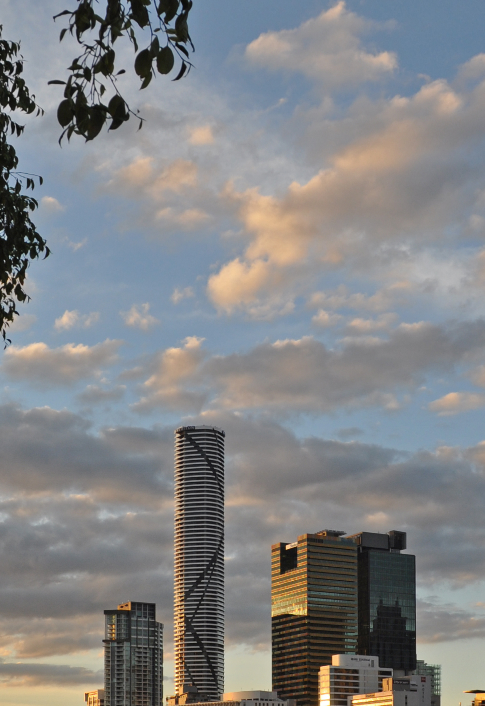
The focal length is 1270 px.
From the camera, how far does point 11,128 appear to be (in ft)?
41.1

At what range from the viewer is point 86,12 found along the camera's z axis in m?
6.12

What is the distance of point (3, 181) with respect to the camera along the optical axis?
1186cm

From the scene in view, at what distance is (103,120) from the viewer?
20.1ft

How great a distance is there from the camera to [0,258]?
11.9m

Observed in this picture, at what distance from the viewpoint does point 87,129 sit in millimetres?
6037

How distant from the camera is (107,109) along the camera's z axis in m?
6.17

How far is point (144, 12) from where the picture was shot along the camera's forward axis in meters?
6.06
